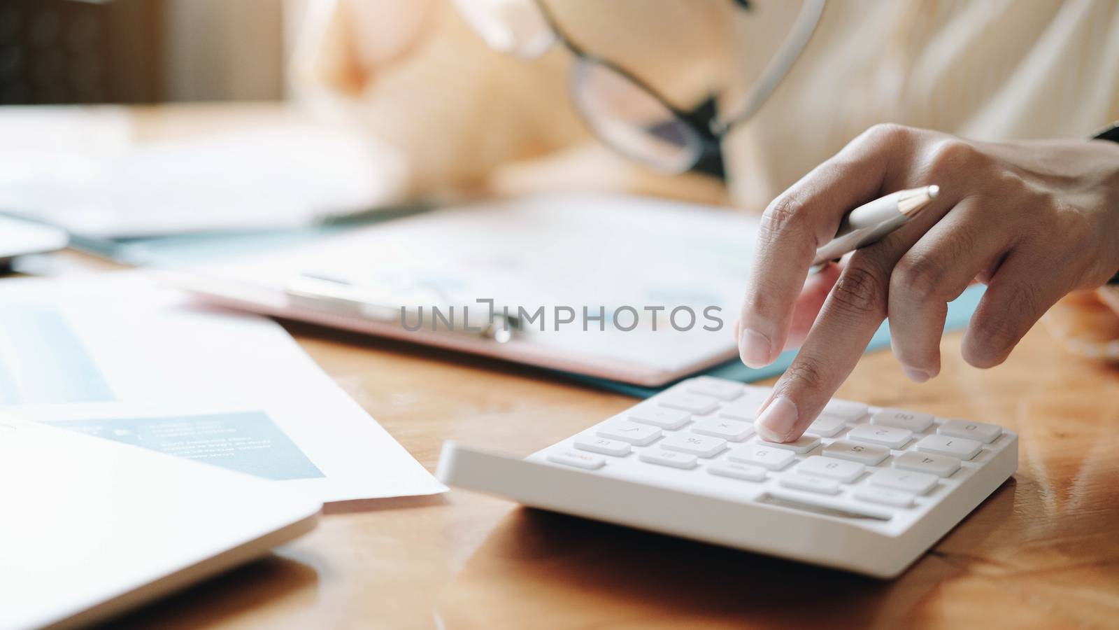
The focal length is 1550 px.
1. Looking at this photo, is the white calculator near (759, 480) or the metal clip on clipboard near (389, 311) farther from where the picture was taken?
The metal clip on clipboard
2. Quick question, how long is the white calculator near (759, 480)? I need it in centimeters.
15.6 centimeters
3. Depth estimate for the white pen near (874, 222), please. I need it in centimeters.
47.3 centimeters
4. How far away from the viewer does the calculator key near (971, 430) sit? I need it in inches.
18.8 inches
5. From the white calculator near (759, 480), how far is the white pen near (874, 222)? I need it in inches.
3.8 inches
